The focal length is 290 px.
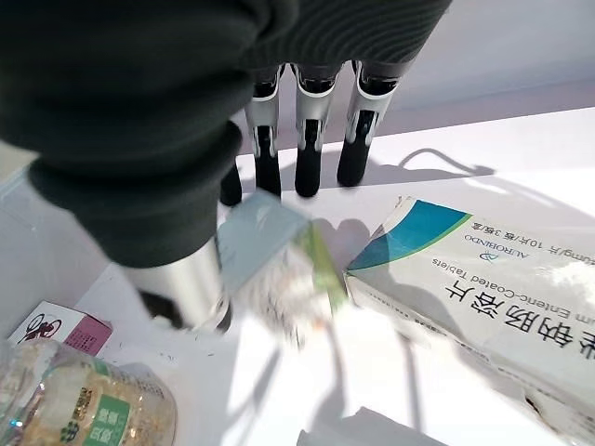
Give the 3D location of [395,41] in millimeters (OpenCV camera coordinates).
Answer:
(23, -42, 64)

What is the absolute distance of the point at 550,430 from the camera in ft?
0.288

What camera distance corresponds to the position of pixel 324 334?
0.134 meters

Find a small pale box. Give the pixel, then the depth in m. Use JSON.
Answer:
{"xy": [273, 247], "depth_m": 0.103}

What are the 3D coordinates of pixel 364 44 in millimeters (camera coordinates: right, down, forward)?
(16, -40, 63)

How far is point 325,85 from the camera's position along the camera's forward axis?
99 millimetres

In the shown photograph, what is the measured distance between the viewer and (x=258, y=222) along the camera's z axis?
0.369 ft

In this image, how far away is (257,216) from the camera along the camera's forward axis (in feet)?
0.376

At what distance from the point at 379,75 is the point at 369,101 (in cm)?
1.5

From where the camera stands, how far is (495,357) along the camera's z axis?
0.295 ft

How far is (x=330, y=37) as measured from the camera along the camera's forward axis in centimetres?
6.0

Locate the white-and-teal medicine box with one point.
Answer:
[466,278]

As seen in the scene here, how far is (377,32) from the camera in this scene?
0.198 feet
